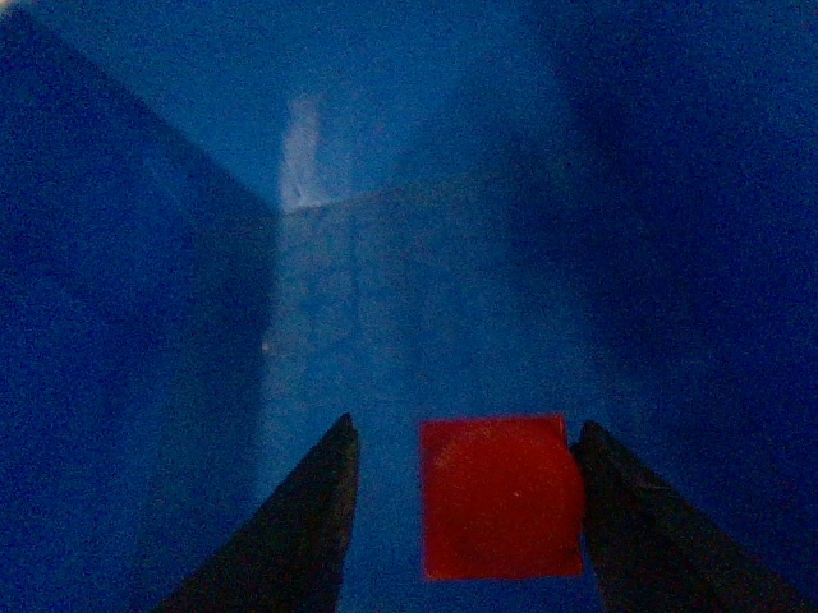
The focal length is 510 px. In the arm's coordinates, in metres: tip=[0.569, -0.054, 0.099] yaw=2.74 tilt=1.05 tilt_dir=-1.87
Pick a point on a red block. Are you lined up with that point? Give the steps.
Red block: pixel (501, 496)
Where the gripper would land if lowered vertically: (464, 432)
Offset right in the picture ≈ 0.007 m
Offset up in the picture ≈ -0.013 m
Picture right, in the arm's axes = (cos(yaw), sin(yaw)) = (cos(2.74), sin(2.74)) = (-0.920, 0.391)
Picture up, in the arm's axes = (-sin(yaw), cos(yaw)) = (-0.391, -0.920)
Move = offset right × picture right + offset up × picture up = 0.007 × (-0.920, 0.391) + (-0.013) × (-0.391, -0.920) = (-0.001, 0.015) m
Target = tip + move = (0.569, -0.054) + (-0.001, 0.015) = (0.568, -0.039) m
Length of the move = √((-0.001)² + 0.015²) = 0.015 m
Lined up (within 0.02 m)? 0.015 < 0.02, so yes
